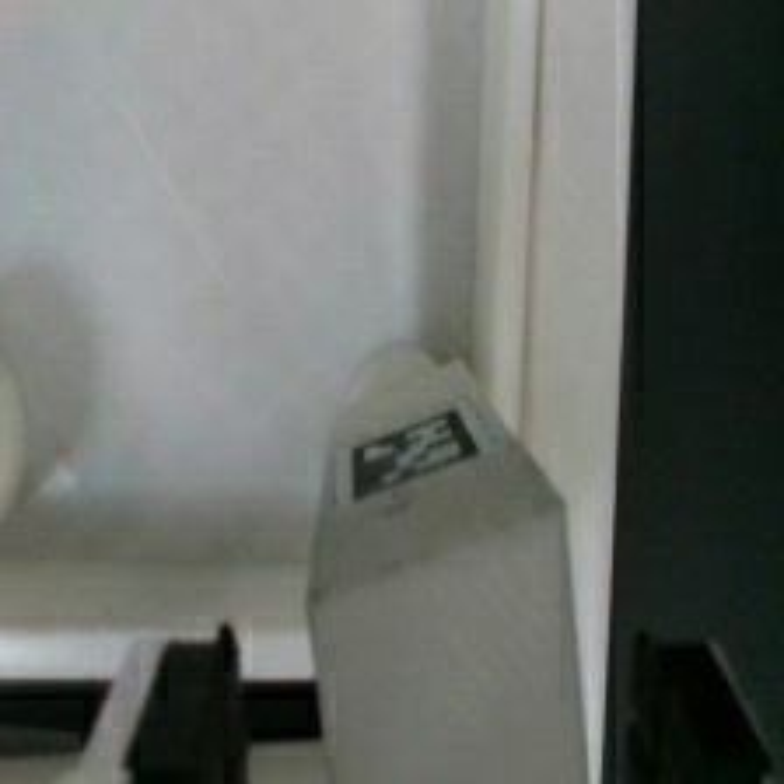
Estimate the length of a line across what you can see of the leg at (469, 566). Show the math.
Physical size ~ 3.1 cm
Opposite edges: (308, 580), (567, 558)
Size in pixels = sqrt((567 - 308)**2 + (580 - 558)**2) = 260 px
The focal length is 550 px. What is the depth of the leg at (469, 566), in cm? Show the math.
Depth = focal length * physical size / size in pixels = 550 * 3.1 / 260 = 6.6 cm
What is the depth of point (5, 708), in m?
0.144
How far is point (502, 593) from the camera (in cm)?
6.5
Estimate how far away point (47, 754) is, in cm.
14.6
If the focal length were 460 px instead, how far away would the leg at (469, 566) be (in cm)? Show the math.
Depth = focal length * physical size / size in pixels = 460 * 3.1 / 260 = 5.5 cm
